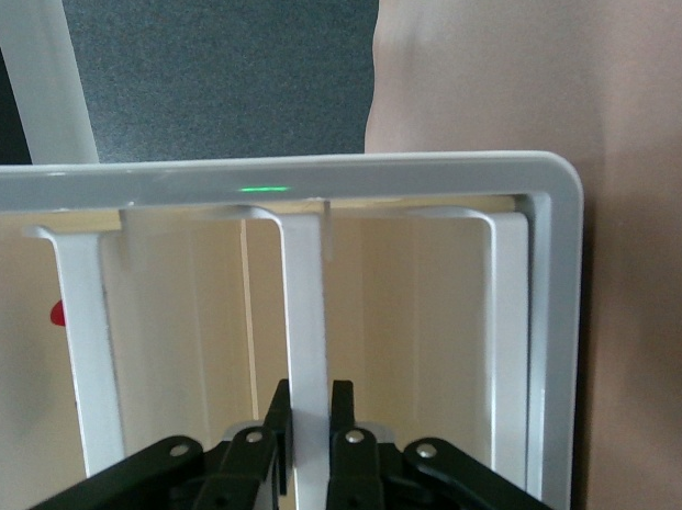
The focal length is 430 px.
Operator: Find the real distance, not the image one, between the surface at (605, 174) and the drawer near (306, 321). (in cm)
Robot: 10.2 centimetres
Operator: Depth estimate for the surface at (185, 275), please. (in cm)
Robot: 17.7 centimetres
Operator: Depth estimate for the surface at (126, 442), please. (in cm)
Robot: 13.2 centimetres
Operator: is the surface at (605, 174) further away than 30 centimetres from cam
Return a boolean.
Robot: false
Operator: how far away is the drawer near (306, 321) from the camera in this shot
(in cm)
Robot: 12.5 centimetres
